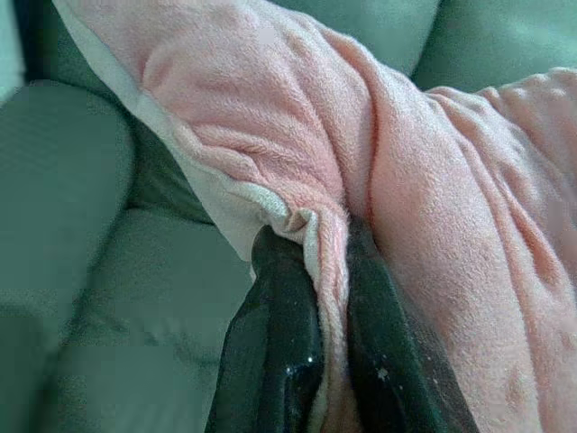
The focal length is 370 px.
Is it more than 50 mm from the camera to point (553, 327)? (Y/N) Y
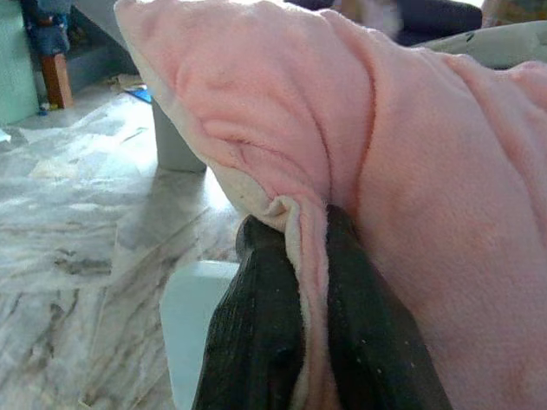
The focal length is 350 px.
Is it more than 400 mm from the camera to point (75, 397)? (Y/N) Y
